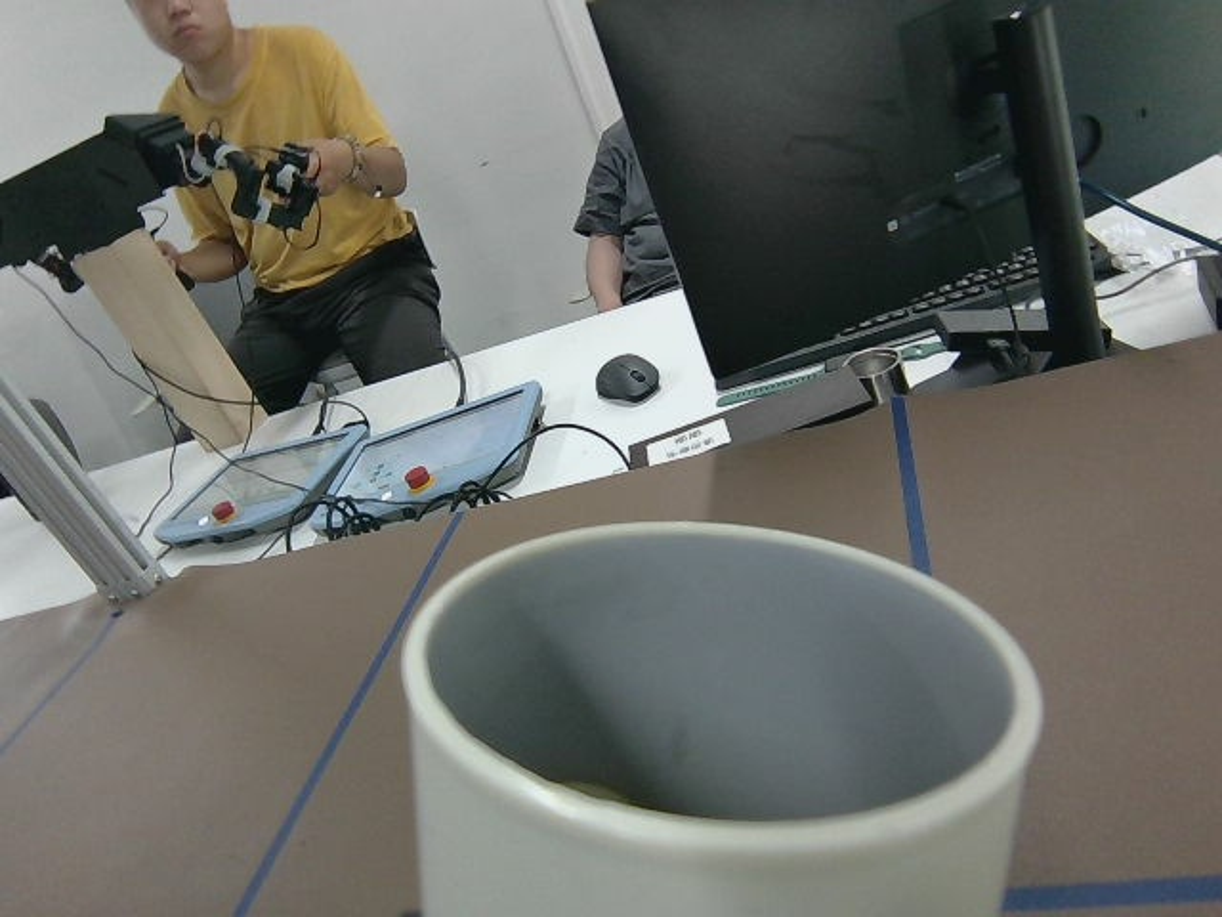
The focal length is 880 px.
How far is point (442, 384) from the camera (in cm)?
146.3
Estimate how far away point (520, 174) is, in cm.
260.5
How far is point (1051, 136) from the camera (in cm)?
62.8
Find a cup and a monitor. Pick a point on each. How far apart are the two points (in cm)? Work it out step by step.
Cup: at (676, 717), depth ≈ 17.0 cm
Monitor: at (829, 148), depth ≈ 68.0 cm
Gap in the image plane ≈ 32.6 cm
Depth gap = 68.0 − 17.0 = 51.0 cm
Straight-line distance = √(gap in the image plane² + depth gap²) = √(32.6² + 51.0²) = 60.5 cm
